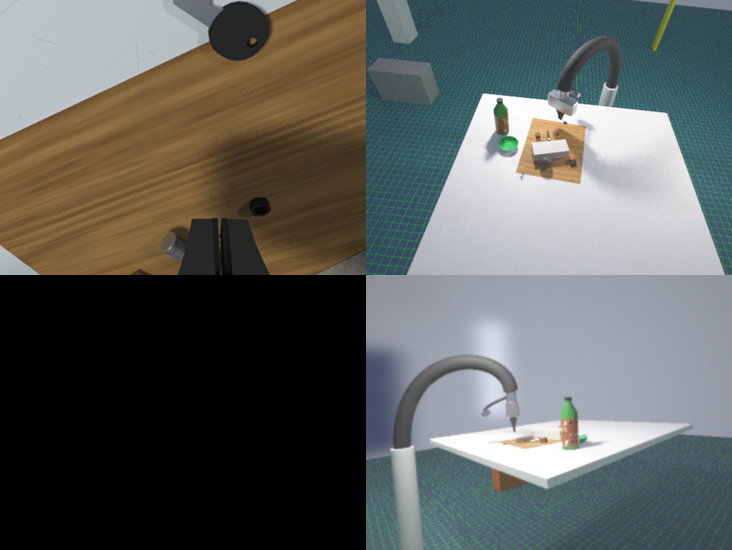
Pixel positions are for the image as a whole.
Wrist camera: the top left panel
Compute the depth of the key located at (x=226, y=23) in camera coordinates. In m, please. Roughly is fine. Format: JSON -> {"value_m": 0.14}
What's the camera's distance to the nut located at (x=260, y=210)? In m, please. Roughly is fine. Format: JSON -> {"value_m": 0.21}
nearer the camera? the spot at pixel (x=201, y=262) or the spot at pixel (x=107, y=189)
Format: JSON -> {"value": "spot at pixel (x=201, y=262)"}
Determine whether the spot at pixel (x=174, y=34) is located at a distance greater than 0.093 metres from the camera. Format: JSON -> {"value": true}
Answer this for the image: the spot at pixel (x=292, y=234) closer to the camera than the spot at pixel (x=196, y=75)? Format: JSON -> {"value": false}
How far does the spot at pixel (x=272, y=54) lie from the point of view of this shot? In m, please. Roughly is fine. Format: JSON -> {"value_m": 0.16}
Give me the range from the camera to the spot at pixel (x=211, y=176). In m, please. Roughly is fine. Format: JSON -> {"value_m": 0.20}
